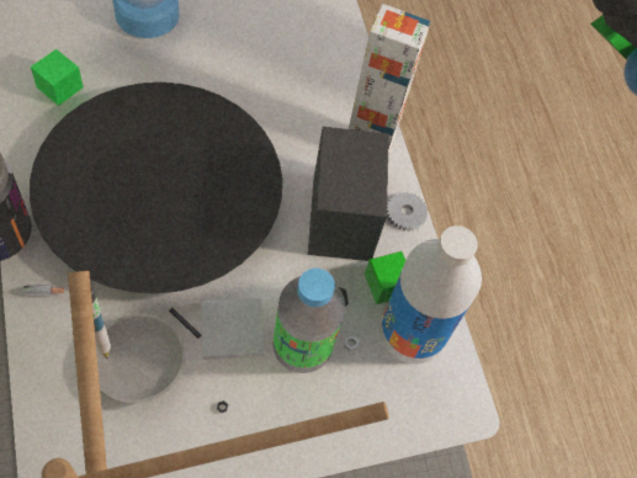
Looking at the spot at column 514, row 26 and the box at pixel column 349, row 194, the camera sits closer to the box at pixel column 349, row 194.
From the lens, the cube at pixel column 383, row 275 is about 84.3 cm away.
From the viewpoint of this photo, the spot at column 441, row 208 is 172.5 cm away.
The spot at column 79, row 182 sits 89.1 cm from the camera.
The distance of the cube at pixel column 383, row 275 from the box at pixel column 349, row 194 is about 9.0 cm.
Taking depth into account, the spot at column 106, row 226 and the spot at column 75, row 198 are 4.3 cm apart.
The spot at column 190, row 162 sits 91.9 cm from the camera.
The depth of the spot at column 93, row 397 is 47.7 cm.
